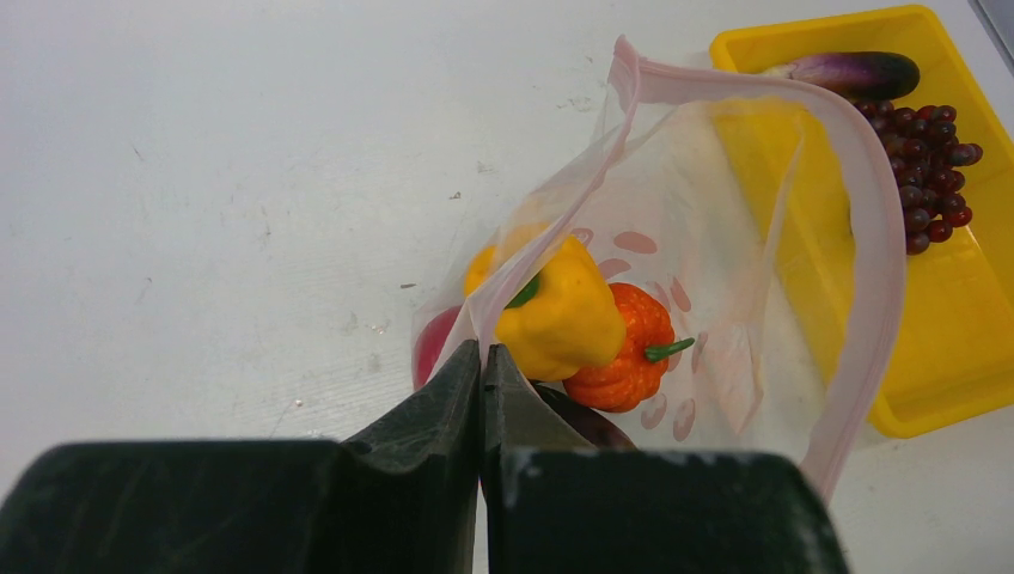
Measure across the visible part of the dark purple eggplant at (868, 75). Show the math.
True span ≈ 14.2 cm
Edges: (779, 75), (920, 75)
Span in the image = 920 − 779 = 141 px
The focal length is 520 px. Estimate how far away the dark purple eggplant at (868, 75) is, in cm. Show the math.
Depth = focal length × true span ÷ span in the image = 520 × 14.2 ÷ 141 = 52.4 cm
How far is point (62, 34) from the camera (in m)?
0.46
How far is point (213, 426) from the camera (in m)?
0.38
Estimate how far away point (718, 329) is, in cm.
45.0
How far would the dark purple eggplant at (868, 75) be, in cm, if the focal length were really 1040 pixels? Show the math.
Depth = focal length × true span ÷ span in the image = 1040 × 14.2 ÷ 141 = 104.7 cm
